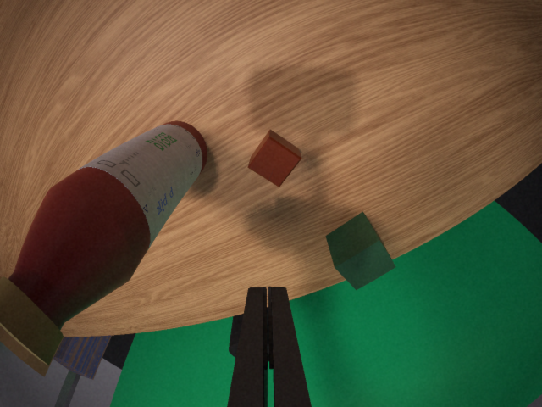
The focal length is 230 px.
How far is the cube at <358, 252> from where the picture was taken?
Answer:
6.8 in
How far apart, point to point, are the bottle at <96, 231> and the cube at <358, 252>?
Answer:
6.9 in
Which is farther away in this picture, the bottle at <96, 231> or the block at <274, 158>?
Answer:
The block
